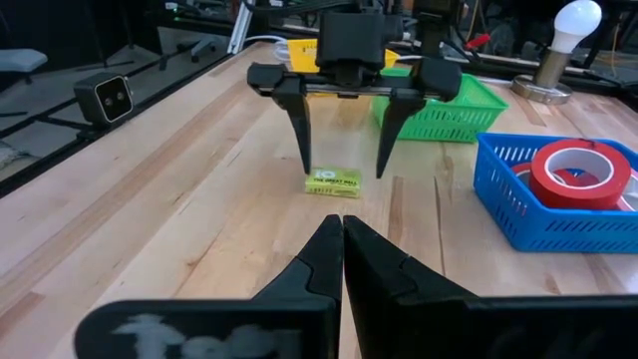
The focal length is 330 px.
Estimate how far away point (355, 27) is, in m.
0.239
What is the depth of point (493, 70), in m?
0.642
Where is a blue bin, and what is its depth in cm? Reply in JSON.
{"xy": [541, 228], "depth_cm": 24.5}
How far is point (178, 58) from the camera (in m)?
3.128
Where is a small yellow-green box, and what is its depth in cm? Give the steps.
Position in the image: (331, 180)
Opposite edges: (306, 178), (360, 184)
Apparent span = √((360 - 306)² + (184 - 178)²) = 54 px
Physical span ≈ 5.1 cm
Depth = focal length · physical span / apparent span = 330 · 5.1 / 54 = 31.2 cm
